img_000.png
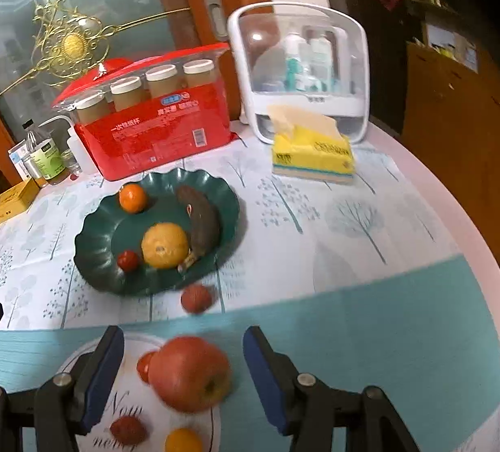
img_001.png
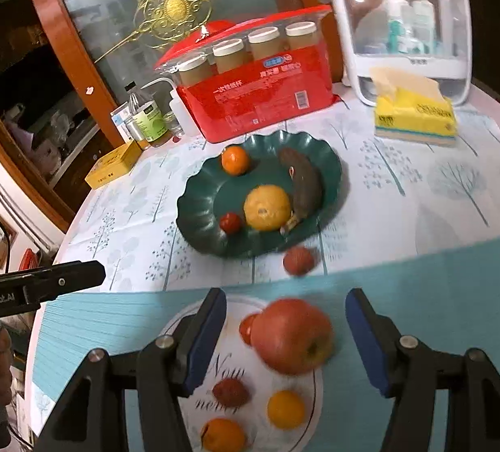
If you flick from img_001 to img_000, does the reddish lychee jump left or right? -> Left
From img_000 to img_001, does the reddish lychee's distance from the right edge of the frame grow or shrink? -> Shrink
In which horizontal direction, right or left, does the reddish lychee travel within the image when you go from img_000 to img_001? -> Right
